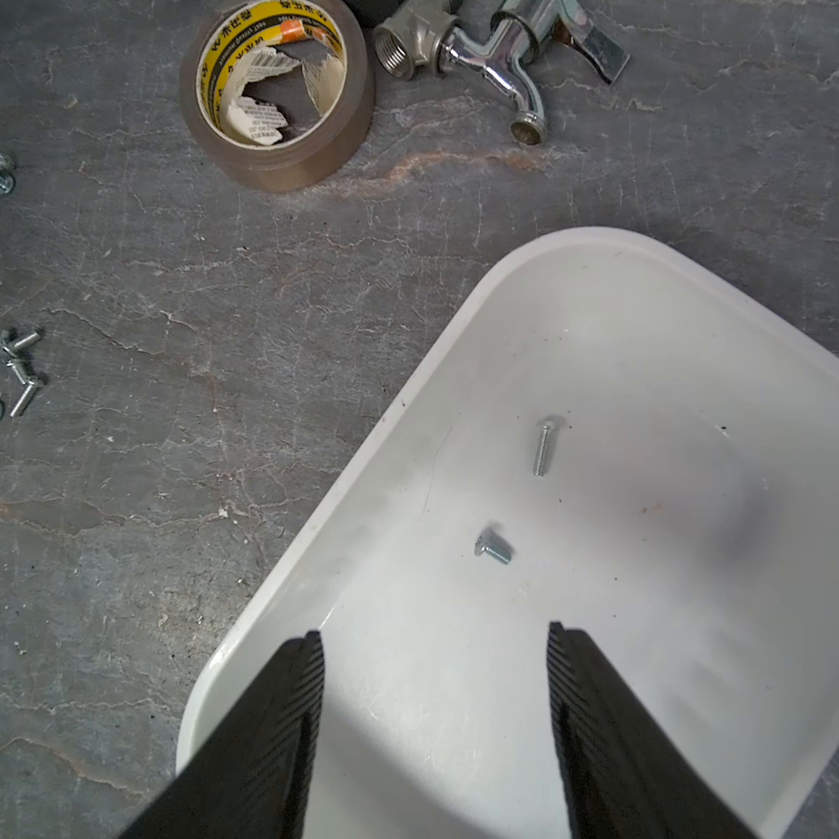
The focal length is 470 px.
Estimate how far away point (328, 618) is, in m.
0.214
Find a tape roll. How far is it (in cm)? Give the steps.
Pixel: (279, 167)
Edge pixels: (180, 95), (373, 95)
Size in pixels = 373 - 180 = 193 px
Real size ≈ 10.1 cm
Distance from the camera = focal length * real size / size in pixels = 470 * 10.1 / 193 = 24.6 cm
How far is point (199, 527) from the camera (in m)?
0.231
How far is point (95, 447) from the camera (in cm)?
24.2
